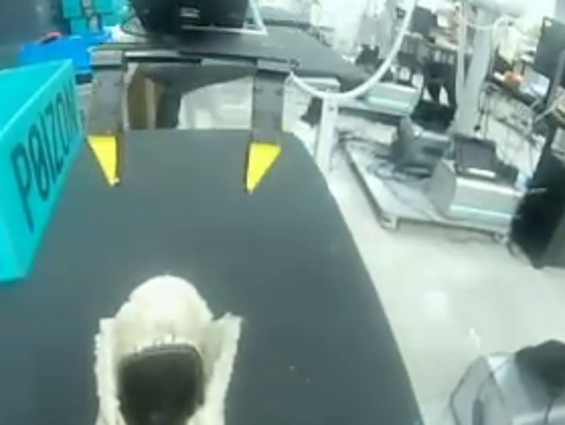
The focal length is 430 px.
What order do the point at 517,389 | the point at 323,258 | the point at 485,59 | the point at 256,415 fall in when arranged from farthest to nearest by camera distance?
the point at 485,59 → the point at 517,389 → the point at 323,258 → the point at 256,415

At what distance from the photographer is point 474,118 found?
1.953 metres

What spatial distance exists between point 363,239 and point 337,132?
42.48 inches

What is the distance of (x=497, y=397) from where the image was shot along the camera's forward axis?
88.1cm

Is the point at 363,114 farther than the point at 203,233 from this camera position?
Yes

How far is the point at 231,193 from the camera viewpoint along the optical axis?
1.920 feet

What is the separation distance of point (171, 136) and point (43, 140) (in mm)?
280

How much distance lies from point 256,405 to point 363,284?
199 millimetres

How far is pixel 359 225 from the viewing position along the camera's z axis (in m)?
1.882

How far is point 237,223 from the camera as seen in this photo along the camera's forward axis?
0.524m

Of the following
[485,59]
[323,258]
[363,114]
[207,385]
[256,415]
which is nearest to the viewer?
[207,385]

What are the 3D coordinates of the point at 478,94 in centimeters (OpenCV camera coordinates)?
(96.2, -61.7, 187.4)

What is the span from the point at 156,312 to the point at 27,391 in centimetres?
13.1

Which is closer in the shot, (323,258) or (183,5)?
(183,5)

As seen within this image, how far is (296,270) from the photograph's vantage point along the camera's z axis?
46.4cm

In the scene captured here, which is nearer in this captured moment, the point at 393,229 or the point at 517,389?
the point at 517,389

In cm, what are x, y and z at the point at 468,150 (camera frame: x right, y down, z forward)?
(87.4, -33.1, 186.9)

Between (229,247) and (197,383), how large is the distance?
0.830ft

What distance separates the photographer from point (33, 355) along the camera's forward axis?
316mm

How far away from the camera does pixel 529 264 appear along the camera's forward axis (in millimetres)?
1938

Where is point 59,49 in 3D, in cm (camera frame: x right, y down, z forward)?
(-76.1, -66.1, 137.3)

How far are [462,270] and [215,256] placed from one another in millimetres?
1562

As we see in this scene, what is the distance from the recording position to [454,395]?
1.042m
